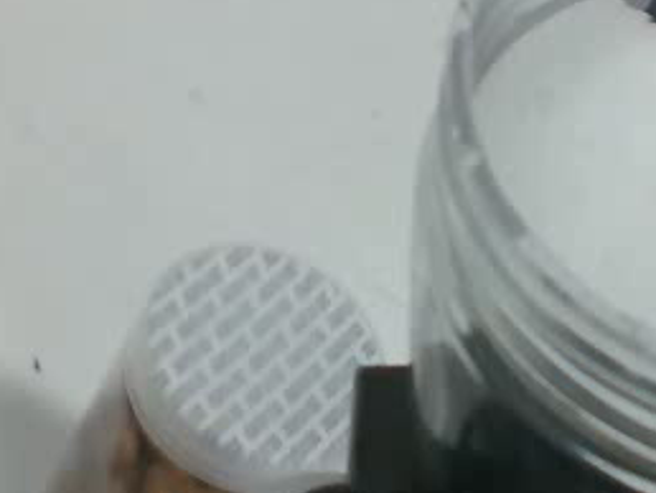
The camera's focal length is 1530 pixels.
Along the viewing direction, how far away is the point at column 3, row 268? 507 mm.
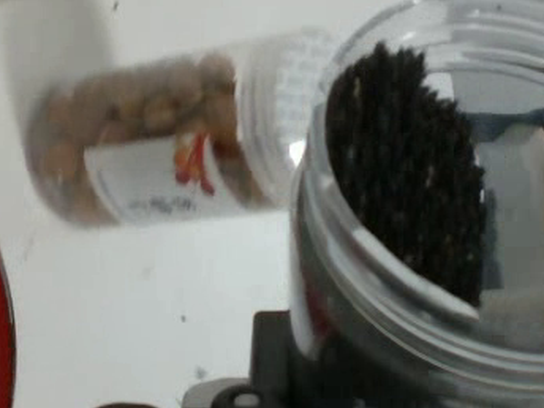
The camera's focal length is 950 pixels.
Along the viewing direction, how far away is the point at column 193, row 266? 463 mm.
